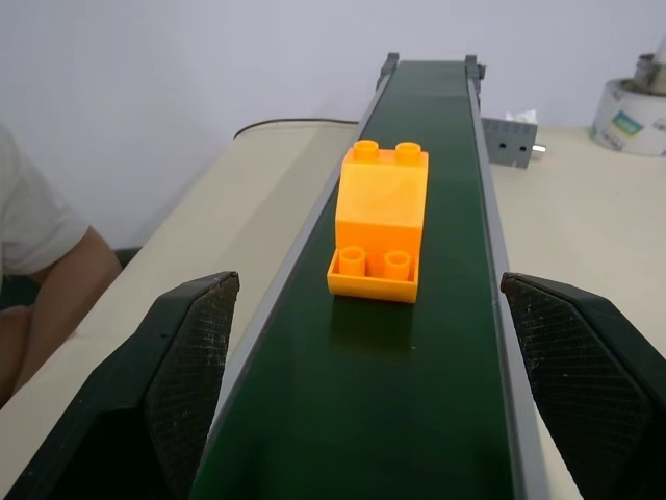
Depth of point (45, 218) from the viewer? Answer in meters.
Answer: about 0.546 meters
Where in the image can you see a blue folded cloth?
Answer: I don't see any blue folded cloth in this image.
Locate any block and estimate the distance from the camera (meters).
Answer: (380, 221), 0.140 meters
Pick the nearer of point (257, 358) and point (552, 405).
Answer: point (552, 405)
